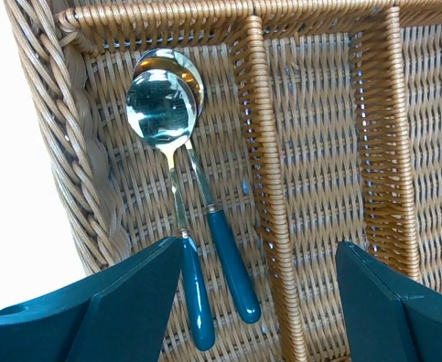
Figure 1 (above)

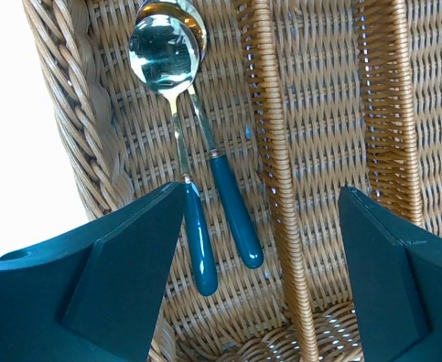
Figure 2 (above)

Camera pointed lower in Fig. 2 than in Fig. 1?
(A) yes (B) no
A
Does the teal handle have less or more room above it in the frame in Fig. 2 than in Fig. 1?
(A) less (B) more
A
